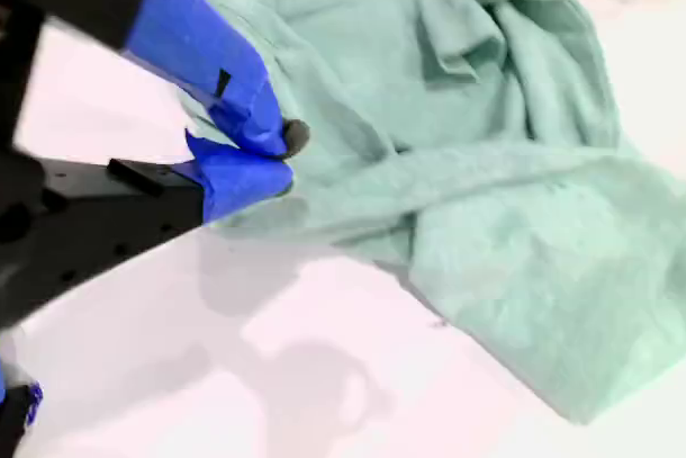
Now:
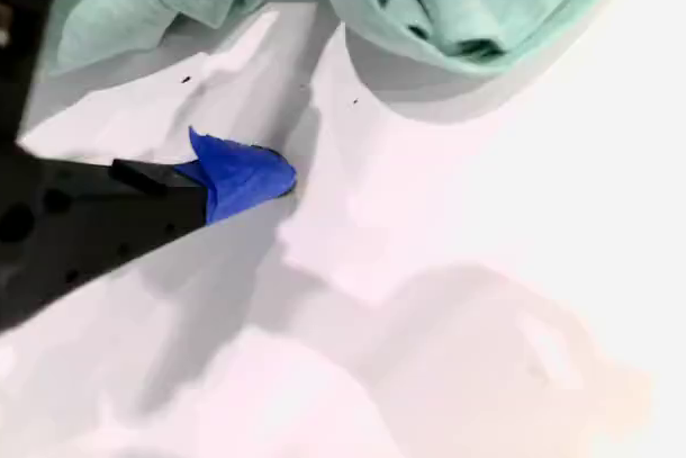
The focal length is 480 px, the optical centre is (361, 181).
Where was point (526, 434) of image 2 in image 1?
out of view
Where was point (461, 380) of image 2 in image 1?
out of view
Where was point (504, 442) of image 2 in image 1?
out of view
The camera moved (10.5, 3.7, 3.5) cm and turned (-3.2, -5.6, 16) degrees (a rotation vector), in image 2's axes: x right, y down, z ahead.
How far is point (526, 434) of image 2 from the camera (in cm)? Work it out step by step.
Match in image 1: out of view, so can't triangulate
Estimated depth ≈ 12.3 cm
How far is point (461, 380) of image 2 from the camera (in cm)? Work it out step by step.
Match in image 1: out of view, so can't triangulate
Estimated depth ≈ 12.9 cm
